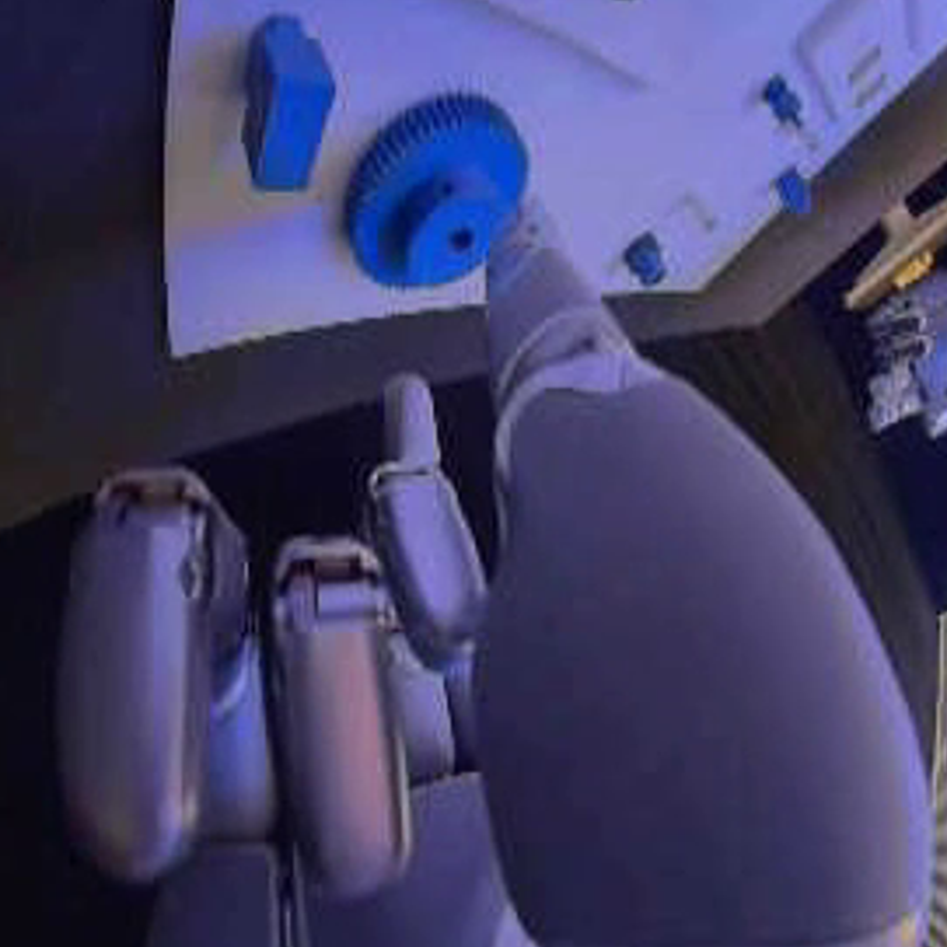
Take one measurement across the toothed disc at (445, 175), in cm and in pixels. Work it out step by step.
Physical size ≈ 5.6 cm
Endpoints: (375, 281), (491, 106)
Size in the image = sqrt((491 - 375)^2 + (281 - 106)^2) = 210 px
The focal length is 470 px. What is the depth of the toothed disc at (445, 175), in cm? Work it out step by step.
Distance from the camera = focal length * physical size / size in the image = 470 * 5.6 / 210 = 12.5 cm
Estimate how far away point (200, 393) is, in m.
0.155
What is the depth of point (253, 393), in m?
0.177
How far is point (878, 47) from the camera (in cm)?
16.1
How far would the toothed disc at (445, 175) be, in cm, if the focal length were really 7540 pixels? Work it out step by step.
Distance from the camera = focal length * physical size / size in the image = 7540 * 5.6 / 210 = 201.1 cm
